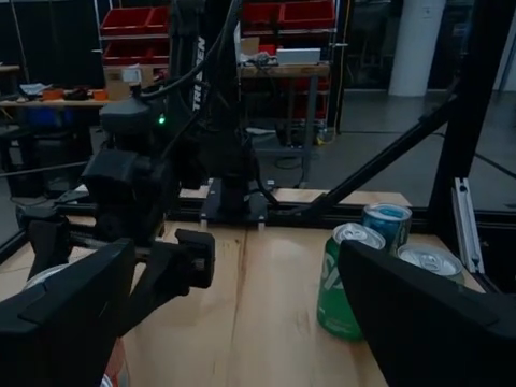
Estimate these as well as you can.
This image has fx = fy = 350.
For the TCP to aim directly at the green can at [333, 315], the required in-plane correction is 13 cm to the right and 21 cm down.
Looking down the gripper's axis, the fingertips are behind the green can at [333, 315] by 23 cm.
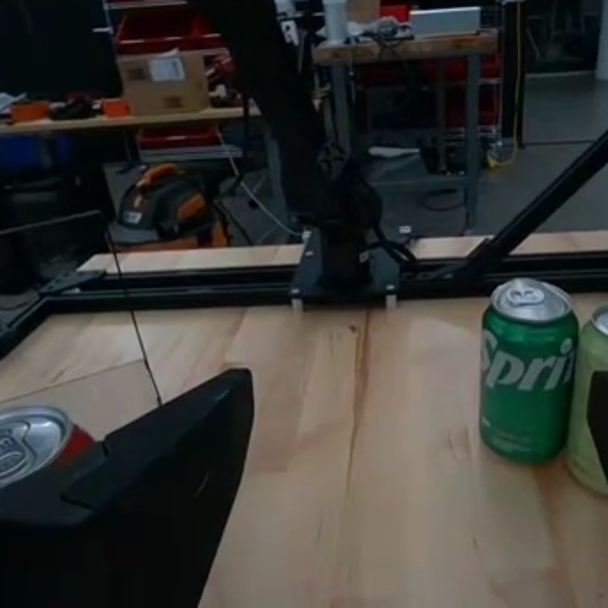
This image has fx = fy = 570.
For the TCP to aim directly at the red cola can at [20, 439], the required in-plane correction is 15 cm to the left and 7 cm down.
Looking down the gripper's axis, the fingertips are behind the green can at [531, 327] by 24 cm.
